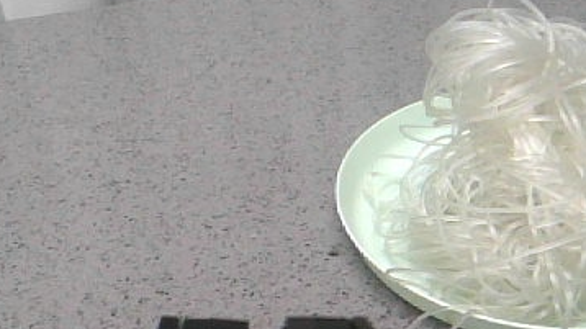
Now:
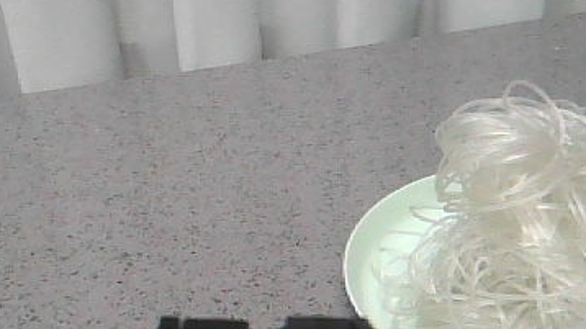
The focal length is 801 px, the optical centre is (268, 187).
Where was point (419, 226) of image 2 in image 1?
[412, 149]
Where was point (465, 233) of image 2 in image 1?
[457, 151]
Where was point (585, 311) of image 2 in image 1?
[577, 224]
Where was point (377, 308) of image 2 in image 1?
[369, 232]
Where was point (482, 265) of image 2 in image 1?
[473, 185]
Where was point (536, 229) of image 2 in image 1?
[528, 143]
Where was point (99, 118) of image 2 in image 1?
[84, 45]
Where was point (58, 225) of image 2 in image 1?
[44, 152]
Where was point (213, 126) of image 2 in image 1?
[202, 53]
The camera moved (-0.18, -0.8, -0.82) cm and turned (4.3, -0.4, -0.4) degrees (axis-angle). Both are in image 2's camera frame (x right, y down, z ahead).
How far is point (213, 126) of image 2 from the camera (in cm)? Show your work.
In image 1: (202, 53)
Lens distortion: small
Corrected for the turn = (202, 53) rotated by (-4.3, 0.4, 0.4) degrees = (209, 114)
Parallax in y = 114 - 126 = -12 px
Pixels from centre = 114 - 187 = -73 px
Depth = (focal length * move down - pixels from centre * move ahead) / parallax = (801 * (-0.8) - (-73) * (-0.82)) / (-12) = (-640.8 - 59.86) / (-12) = -700.66 / (-12) = 58.4 cm
